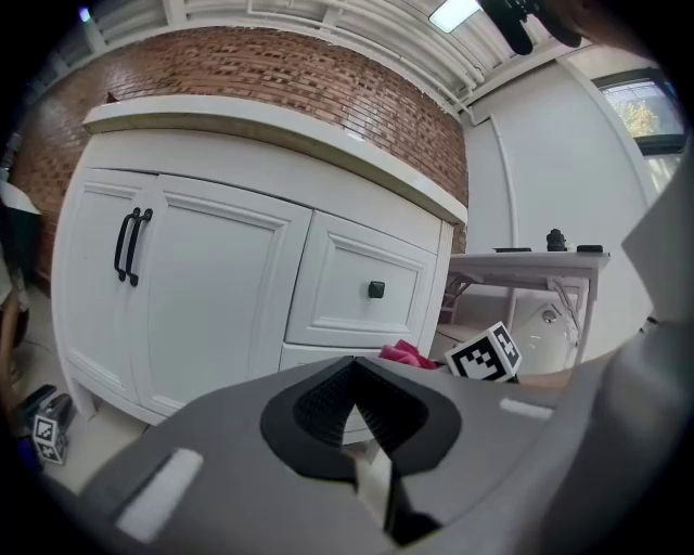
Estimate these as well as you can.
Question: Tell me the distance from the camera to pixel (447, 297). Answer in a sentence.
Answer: It's 913 mm away.

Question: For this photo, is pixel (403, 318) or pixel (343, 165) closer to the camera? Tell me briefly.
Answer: Going with pixel (343, 165).

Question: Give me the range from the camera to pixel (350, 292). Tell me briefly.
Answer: Close to 290 mm.

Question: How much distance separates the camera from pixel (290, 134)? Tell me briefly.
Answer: Roughly 201 mm.

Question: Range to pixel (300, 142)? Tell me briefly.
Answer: 216 mm from the camera.

